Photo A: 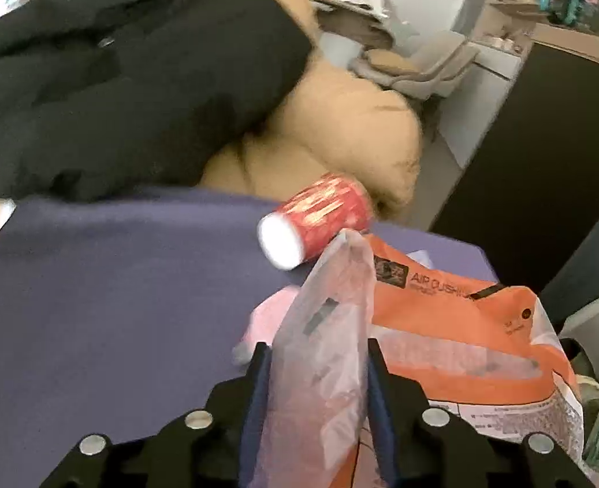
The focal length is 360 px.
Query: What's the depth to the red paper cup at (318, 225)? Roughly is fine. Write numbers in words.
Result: Twenty-nine centimetres
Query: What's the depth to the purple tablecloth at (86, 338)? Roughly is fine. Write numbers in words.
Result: Twenty-one centimetres
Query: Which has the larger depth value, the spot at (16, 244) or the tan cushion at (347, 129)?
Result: The tan cushion at (347, 129)
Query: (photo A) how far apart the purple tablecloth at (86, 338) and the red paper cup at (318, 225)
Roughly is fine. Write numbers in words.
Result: Twenty centimetres
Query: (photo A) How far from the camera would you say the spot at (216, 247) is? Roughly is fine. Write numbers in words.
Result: Thirty-one centimetres
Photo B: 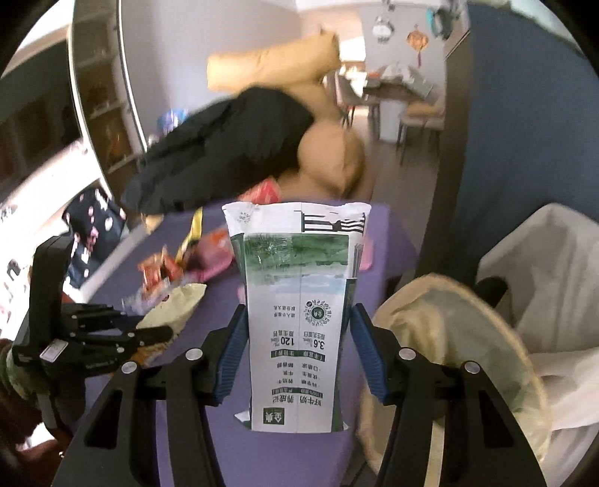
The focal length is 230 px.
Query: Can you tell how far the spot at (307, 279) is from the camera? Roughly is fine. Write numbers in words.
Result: Eleven centimetres
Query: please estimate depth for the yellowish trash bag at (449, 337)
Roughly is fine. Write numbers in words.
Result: Twenty-three centimetres
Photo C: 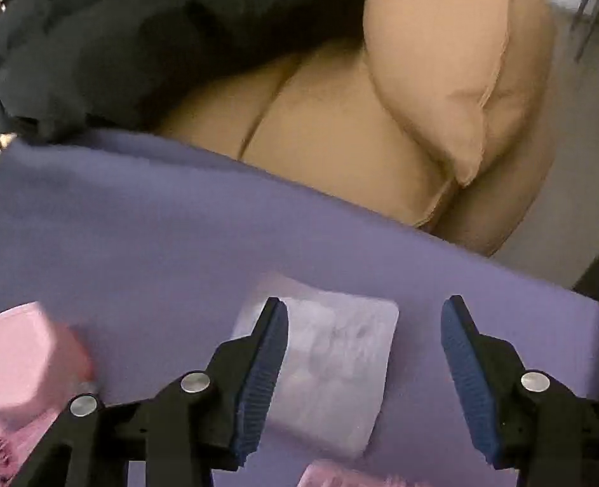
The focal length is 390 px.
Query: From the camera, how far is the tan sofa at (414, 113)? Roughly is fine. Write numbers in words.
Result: Twenty-six centimetres
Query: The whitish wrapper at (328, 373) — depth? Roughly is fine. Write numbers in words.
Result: Seventeen centimetres
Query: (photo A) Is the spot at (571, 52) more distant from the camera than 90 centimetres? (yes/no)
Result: No
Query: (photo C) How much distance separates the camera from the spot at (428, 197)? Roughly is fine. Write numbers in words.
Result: Twenty-eight centimetres
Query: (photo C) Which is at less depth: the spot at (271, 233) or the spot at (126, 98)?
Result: The spot at (271, 233)
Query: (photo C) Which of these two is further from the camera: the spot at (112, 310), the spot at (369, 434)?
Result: The spot at (112, 310)
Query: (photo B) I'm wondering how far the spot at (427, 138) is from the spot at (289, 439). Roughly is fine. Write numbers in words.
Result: Three hundred thirty-one centimetres
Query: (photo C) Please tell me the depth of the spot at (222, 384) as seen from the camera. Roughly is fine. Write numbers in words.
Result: Eight centimetres
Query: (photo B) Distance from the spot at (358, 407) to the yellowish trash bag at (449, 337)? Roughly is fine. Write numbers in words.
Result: Fifteen centimetres
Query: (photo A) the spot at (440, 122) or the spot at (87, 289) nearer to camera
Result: The spot at (87, 289)
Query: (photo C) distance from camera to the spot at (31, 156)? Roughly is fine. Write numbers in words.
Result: Thirty-one centimetres
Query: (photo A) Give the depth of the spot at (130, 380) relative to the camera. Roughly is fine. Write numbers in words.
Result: Twenty centimetres
